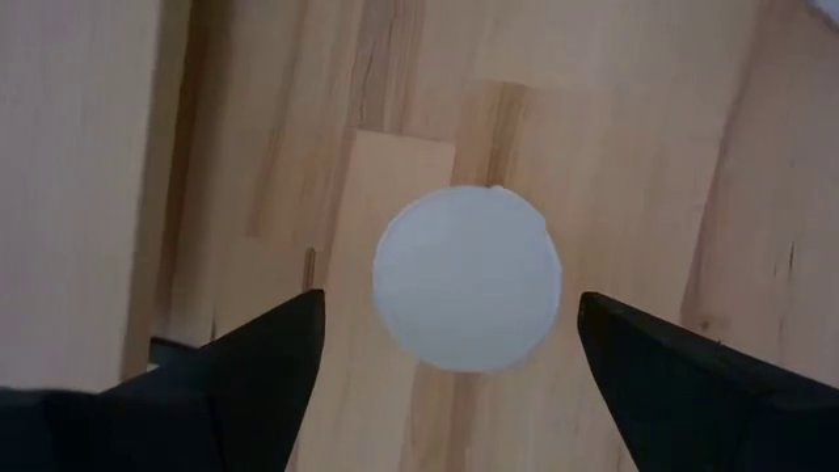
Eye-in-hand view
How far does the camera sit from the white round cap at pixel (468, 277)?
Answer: The depth is 10.1 centimetres.
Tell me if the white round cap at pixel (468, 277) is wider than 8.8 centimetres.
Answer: No
